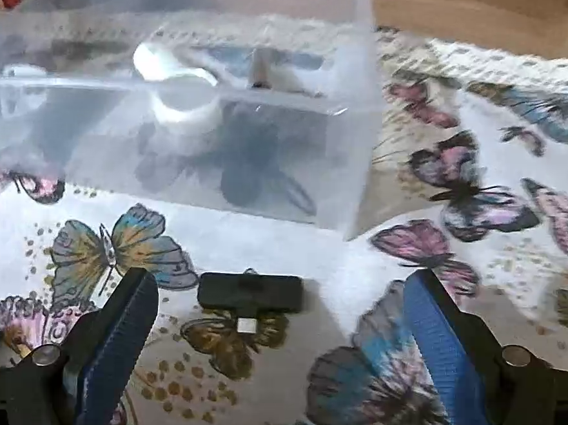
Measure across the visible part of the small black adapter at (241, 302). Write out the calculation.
True size ~ 4.3 cm
Edges: (198, 302), (302, 302)
Size in the image = 302 - 198 = 104 px
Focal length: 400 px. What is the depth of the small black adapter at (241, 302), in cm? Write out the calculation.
Distance from the camera = focal length * true size / size in the image = 400 * 4.3 / 104 = 16.5 cm
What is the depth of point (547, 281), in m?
0.152
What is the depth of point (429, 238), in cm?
18.2
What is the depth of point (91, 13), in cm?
29.9
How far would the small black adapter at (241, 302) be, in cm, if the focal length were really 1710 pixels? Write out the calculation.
Distance from the camera = focal length * true size / size in the image = 1710 * 4.3 / 104 = 70.7 cm
